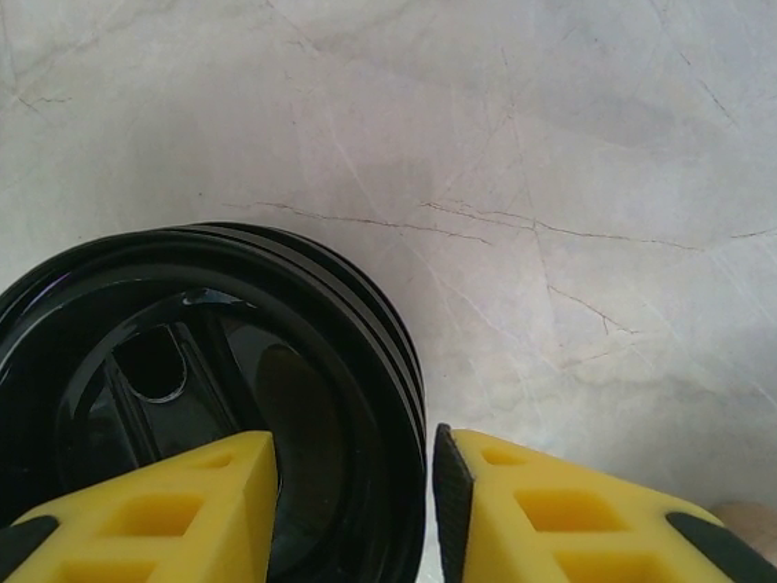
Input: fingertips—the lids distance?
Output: 0.045 m
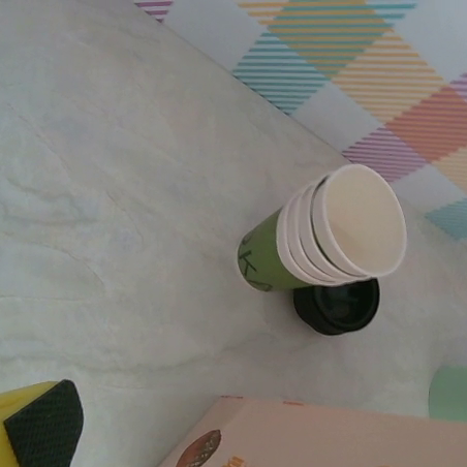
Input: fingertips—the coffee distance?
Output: 0.350 m
